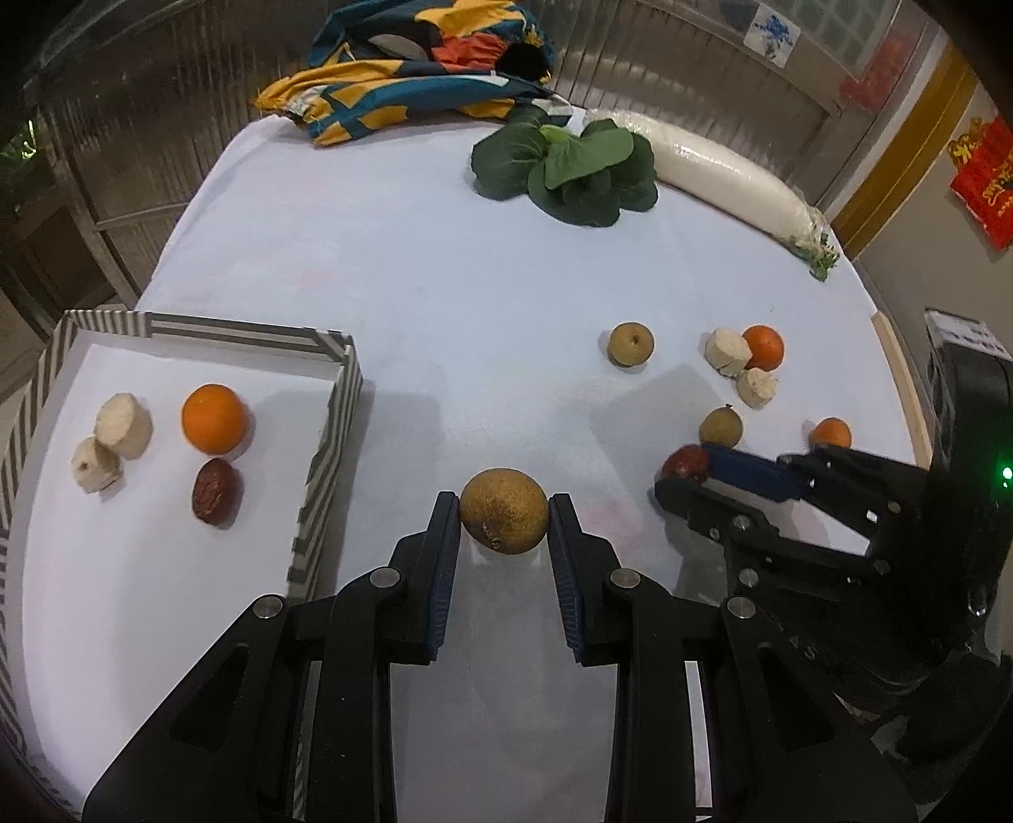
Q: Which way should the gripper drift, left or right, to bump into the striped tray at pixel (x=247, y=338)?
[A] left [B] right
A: A
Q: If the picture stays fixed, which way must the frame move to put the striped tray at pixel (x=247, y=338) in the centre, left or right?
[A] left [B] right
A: A
